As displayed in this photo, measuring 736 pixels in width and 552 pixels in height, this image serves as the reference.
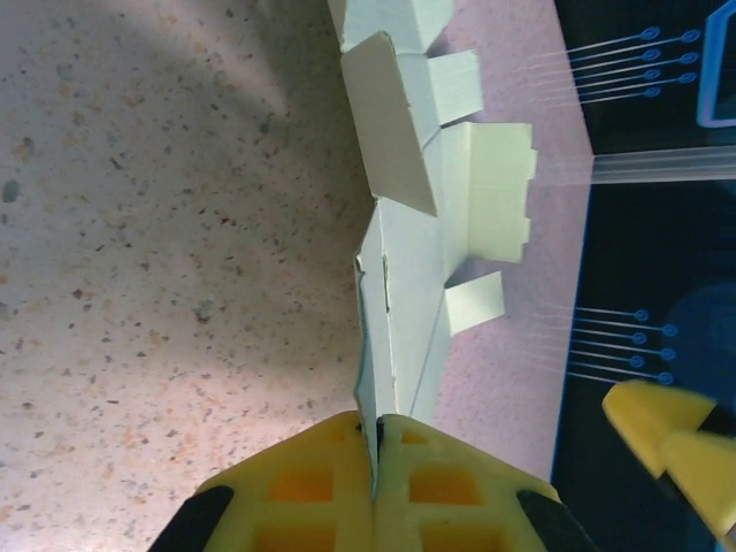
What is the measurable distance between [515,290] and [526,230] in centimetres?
15.4

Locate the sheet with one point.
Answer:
[403,288]

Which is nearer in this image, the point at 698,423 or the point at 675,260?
the point at 698,423

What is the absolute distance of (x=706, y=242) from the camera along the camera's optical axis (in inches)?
26.98

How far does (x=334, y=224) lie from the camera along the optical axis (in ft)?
0.676

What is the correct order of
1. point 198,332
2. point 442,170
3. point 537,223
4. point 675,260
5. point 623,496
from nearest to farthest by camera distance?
point 198,332 < point 442,170 < point 537,223 < point 623,496 < point 675,260

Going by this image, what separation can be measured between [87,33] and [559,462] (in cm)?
77.9

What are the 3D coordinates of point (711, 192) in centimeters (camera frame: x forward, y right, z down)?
(70.3, 54.5, -13.1)

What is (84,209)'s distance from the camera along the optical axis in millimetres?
120

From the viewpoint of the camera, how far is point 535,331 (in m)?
0.515

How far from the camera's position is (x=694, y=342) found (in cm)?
65.6

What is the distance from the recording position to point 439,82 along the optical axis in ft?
0.802

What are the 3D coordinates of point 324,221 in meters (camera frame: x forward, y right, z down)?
(0.200, -0.019, -0.024)

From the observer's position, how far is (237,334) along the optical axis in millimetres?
165

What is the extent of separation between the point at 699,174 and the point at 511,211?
60.7 centimetres

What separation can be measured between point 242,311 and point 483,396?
28.2 centimetres

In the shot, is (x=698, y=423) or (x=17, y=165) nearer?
(x=17, y=165)

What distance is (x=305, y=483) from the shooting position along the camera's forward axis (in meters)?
0.070
